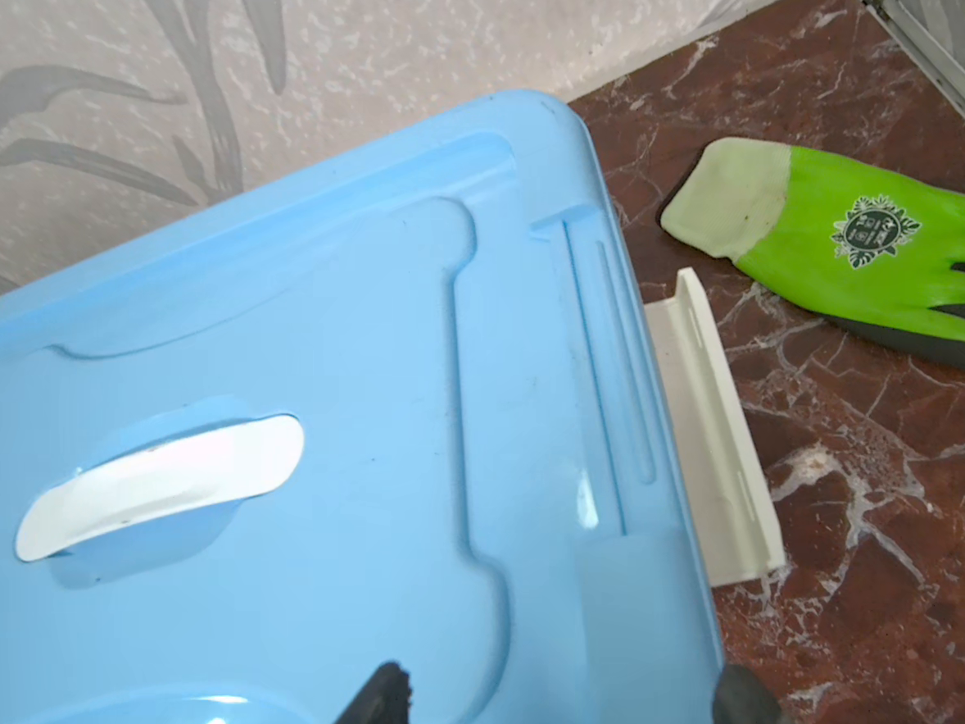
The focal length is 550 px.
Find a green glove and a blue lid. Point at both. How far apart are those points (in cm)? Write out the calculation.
Green glove: pixel (899, 257), depth ≈ 30.8 cm
Blue lid: pixel (86, 702), depth ≈ 16.2 cm
Offset across the image ≈ 36.2 cm
Depth offset = 30.8 − 16.2 = 14.6 cm
Total distance = √(offset across the image² + depth offset²) = √(36.2² + 14.6²) = 39.0 cm
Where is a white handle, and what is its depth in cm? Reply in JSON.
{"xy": [233, 462], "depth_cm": 18.1}
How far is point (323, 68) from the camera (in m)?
0.436
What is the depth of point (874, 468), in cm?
29.0
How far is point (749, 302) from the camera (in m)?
0.346
